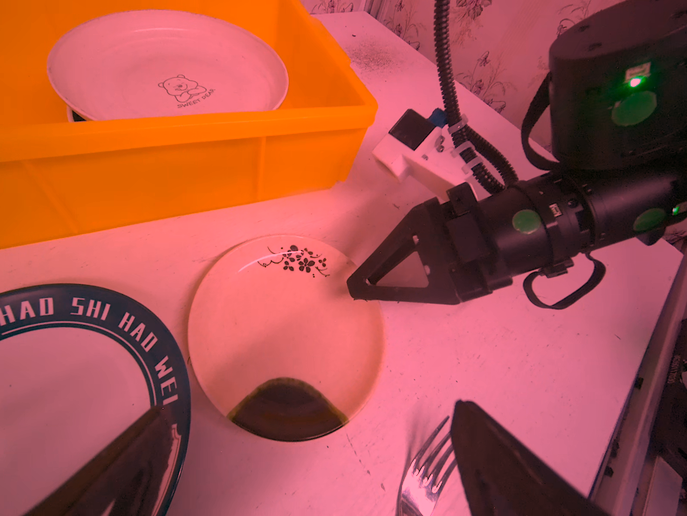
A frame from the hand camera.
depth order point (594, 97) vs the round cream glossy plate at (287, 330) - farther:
The round cream glossy plate at (287, 330).
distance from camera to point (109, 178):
189 mm.
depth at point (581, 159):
176 mm.
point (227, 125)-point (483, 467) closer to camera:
Point (483, 467).
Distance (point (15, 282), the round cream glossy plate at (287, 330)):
203 mm.
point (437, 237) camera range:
197 mm.
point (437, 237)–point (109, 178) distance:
231 mm.
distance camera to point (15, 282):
189 mm.
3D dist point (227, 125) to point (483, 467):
216 mm.
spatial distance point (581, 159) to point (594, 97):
33 mm.
